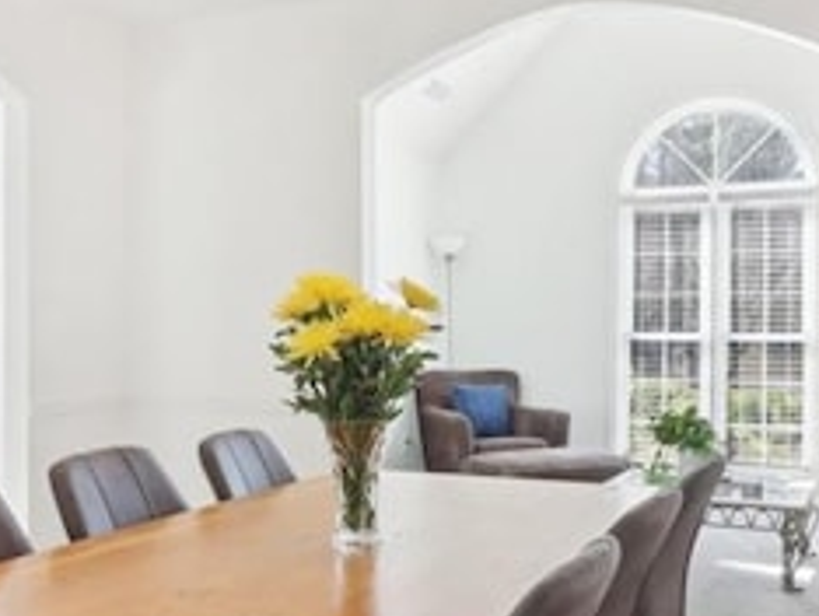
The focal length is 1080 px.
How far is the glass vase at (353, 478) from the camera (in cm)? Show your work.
Opposite edges: (356, 419), (356, 548)
Actual size: about 26.3 cm
Size in the image = 548 - 419 = 129 px
Distance from the camera = focal length * actual size / size in the image = 1080 * 26.3 / 129 = 220.2 cm
